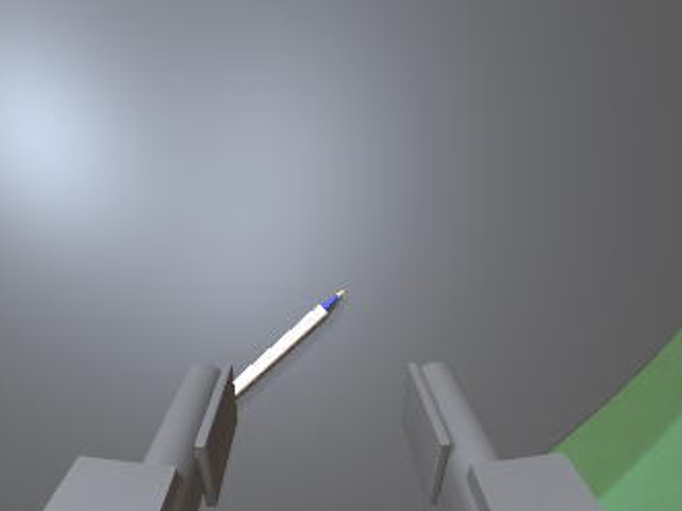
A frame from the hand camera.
gap fingertips the pen at pixel (283, 345) - 175 mm
tool tip to the spot at pixel (134, 394) along axis - 147 mm
move to the spot at pixel (565, 242) in tool frame - right: 217 mm, up: 3 mm and forward: 217 mm
fingers to the spot at pixel (456, 174) forward along the approach axis - 247 mm
the spot at pixel (134, 394) lateral side relative to the gripper - left
claw alignment to the spot at pixel (456, 174) - right: 119 mm and up: 51 mm
